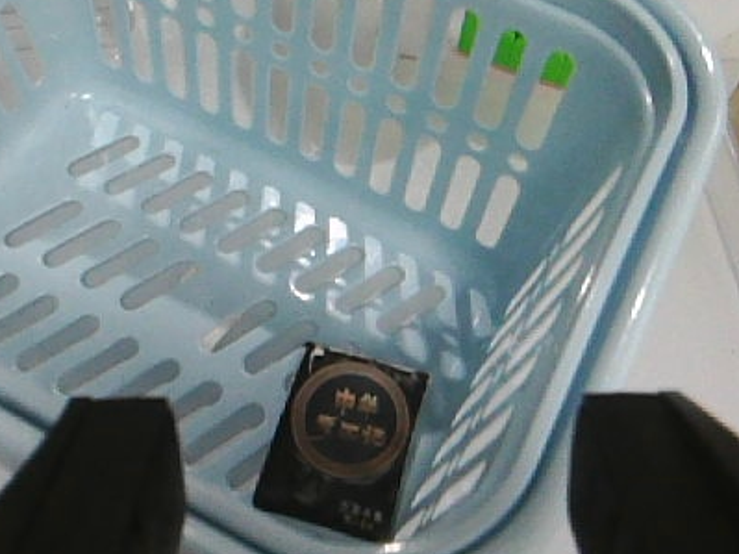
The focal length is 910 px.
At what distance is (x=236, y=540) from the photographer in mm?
211

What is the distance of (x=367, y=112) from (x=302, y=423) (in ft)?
0.44

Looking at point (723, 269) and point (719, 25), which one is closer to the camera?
point (723, 269)

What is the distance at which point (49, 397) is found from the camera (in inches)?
8.74

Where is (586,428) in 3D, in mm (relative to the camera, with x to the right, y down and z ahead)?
(25, 18, 110)

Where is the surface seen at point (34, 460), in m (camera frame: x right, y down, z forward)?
(-0.035, 0.019, 0.097)

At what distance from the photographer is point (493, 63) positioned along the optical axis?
1.121 feet

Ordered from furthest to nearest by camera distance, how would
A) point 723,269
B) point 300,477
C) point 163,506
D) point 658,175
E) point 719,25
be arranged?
point 719,25 > point 723,269 > point 300,477 > point 658,175 > point 163,506

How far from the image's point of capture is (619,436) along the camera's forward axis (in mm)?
104

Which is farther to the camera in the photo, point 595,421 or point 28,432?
point 28,432

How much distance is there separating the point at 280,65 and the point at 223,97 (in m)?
0.05

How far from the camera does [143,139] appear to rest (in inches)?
18.36

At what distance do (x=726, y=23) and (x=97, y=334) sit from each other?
0.40 m

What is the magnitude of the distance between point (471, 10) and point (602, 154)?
0.235ft

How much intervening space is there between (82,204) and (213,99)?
0.08 meters

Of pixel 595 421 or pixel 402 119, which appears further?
pixel 402 119

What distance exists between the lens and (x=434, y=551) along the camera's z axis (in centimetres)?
21.0

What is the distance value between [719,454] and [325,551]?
0.13 m

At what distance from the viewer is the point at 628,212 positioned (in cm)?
25.9

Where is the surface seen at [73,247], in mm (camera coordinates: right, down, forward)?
(-142, -14, 435)

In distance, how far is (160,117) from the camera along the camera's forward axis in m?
0.47

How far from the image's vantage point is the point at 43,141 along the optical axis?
459 millimetres

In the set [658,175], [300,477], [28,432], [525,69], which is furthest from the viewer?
[300,477]
